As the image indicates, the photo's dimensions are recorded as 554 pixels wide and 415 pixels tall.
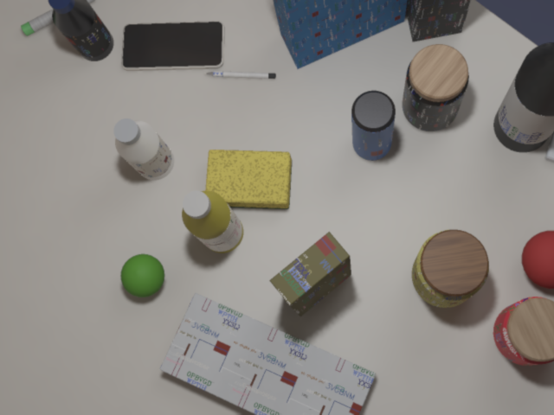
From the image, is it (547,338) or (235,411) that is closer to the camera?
(547,338)

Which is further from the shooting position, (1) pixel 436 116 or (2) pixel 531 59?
(1) pixel 436 116

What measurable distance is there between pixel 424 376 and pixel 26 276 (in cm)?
54.8

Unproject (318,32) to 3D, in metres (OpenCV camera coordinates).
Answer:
(0.053, -0.227, 1.019)

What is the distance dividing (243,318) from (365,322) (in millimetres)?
158

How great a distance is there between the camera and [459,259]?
90.4 cm

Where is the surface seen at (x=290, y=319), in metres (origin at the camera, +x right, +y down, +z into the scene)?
(0.018, 0.147, 1.031)

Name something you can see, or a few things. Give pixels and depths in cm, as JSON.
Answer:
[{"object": "can", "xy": [372, 124], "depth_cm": 93.7}, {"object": "phone", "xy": [173, 46], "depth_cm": 112.2}, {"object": "box", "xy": [313, 274], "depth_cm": 87.5}, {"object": "jar", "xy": [450, 268], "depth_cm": 90.3}]

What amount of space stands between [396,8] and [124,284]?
51.2 cm

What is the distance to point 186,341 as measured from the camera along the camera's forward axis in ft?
3.31

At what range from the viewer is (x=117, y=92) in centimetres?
112.5

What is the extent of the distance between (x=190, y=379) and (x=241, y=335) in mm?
84

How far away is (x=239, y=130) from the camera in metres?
1.09

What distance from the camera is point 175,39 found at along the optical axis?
44.26 inches

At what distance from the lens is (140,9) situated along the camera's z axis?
1149mm

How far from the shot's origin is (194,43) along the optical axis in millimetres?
1120

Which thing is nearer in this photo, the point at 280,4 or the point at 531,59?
the point at 531,59

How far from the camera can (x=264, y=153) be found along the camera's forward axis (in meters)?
1.04
